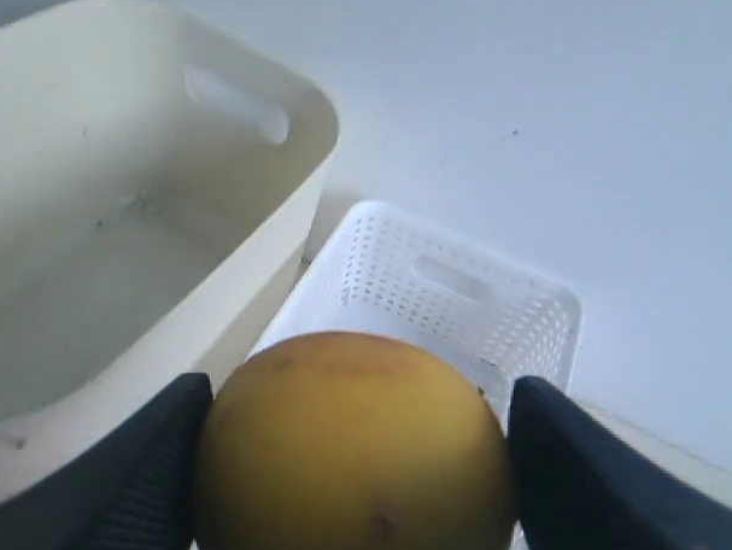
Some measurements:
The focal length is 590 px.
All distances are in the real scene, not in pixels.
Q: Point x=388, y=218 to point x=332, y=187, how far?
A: About 4.6 cm.
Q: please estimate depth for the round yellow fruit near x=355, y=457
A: About 8.9 cm.
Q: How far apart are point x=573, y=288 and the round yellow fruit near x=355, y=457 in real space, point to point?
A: About 28.8 cm.
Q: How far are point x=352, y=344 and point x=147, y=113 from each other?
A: About 34.0 cm.
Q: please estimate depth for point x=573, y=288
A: About 34.9 cm.
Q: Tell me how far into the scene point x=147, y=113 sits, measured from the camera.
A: About 39.1 cm.
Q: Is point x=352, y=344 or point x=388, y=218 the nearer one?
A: Point x=352, y=344.
